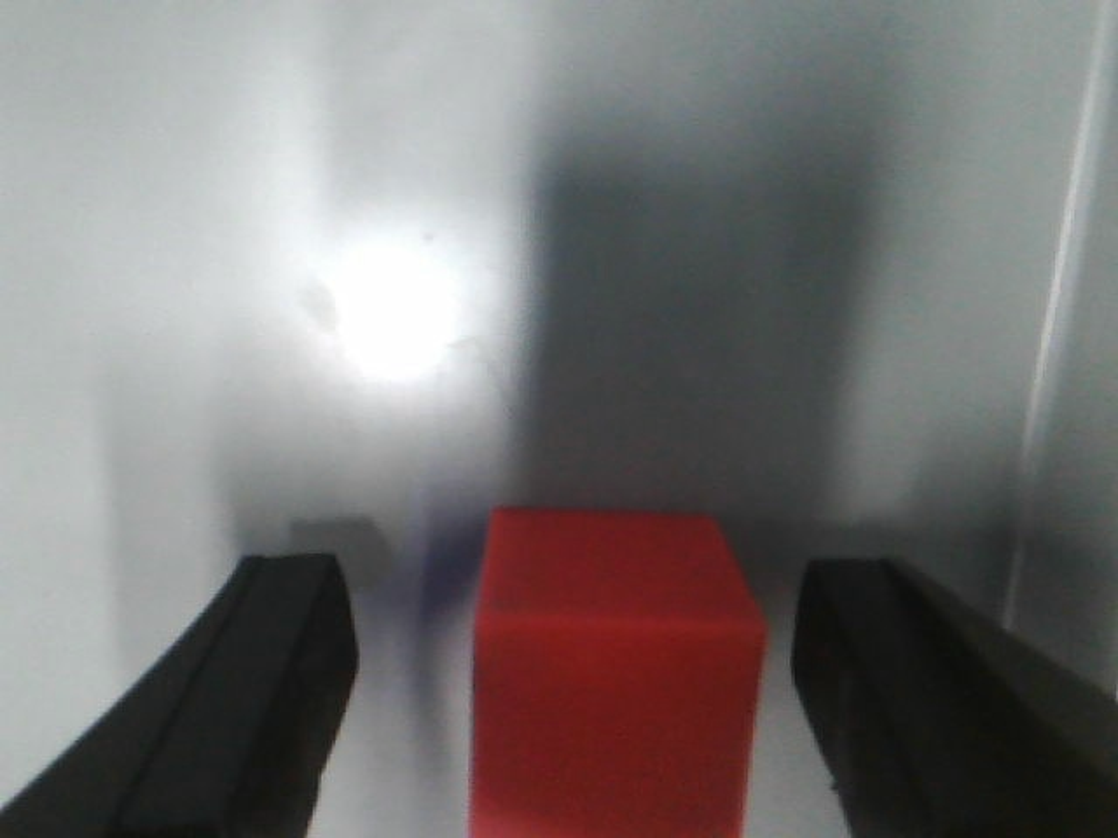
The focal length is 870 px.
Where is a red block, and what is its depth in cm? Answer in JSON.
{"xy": [619, 632], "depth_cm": 10.3}
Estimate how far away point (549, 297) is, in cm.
12.8
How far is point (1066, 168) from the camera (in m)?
0.122
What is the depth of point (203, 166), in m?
0.125
